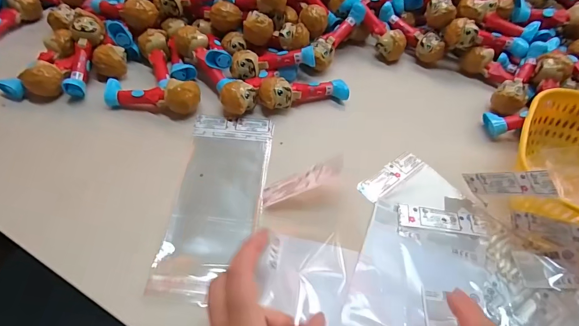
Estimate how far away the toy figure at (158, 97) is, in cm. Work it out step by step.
Opposite edges: (104, 89), (200, 98)
True size ~ 13.1 cm
Size in the image = sqrt((200 - 104)**2 + (98 - 89)**2) = 96 px
Focal length ~ 350 px
Depth = focal length * true size / size in the image = 350 * 13.1 / 96 = 47.8 cm
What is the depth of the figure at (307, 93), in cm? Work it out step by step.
Opposite edges: (257, 93), (349, 93)
True size ~ 13.0 cm
Size in the image = 349 - 257 = 92 px
Depth = focal length * true size / size in the image = 350 * 13.0 / 92 = 49.5 cm
